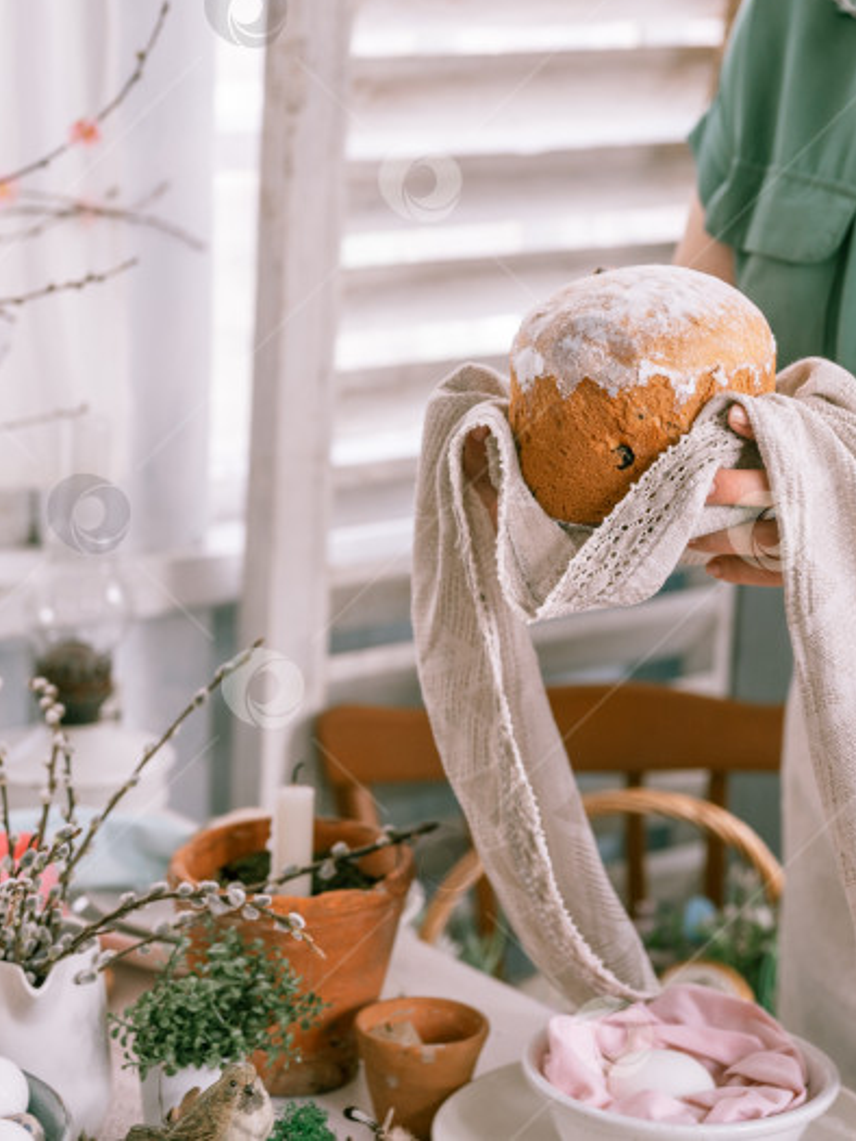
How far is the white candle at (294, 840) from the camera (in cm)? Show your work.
Opposite edges: (291, 784), (288, 896)
Real size: about 7.7 cm
Size in pixels = sqrt((291 - 288)^2 + (896 - 784)^2) = 112 px
Focal length: about 1610 px
Distance from the camera = focal length * real size / size in pixels = 1610 * 7.7 / 112 = 110.7 cm
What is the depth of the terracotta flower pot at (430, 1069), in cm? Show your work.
Opposite edges: (422, 996), (422, 1140)
Real size: about 9.2 cm
Size in pixels = 1140 - 996 = 144 px
Distance from the camera = focal length * real size / size in pixels = 1610 * 9.2 / 144 = 102.9 cm
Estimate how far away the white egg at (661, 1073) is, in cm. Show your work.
Opposite edges: (606, 1072), (713, 1075)
Real size: about 6.2 cm
Size in pixels = sqrt((713 - 606)^2 + (1075 - 1072)^2) = 107 px
Distance from the camera = focal length * real size / size in pixels = 1610 * 6.2 / 107 = 93.3 cm
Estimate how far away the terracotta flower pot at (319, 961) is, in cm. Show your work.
Opposite edges: (319, 818), (319, 1094)
Real size: about 18.4 cm
Size in pixels = 1094 - 818 = 276 px
Distance from the camera = focal length * real size / size in pixels = 1610 * 18.4 / 276 = 107.3 cm
